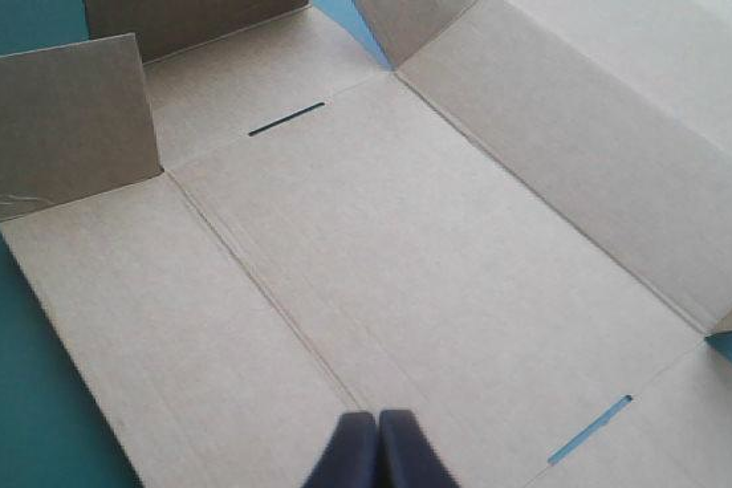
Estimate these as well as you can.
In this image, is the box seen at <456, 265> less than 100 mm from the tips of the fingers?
No.
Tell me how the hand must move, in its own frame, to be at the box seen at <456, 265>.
50 mm right, 51 mm down, 256 mm forward.
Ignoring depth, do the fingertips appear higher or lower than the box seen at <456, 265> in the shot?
Lower.
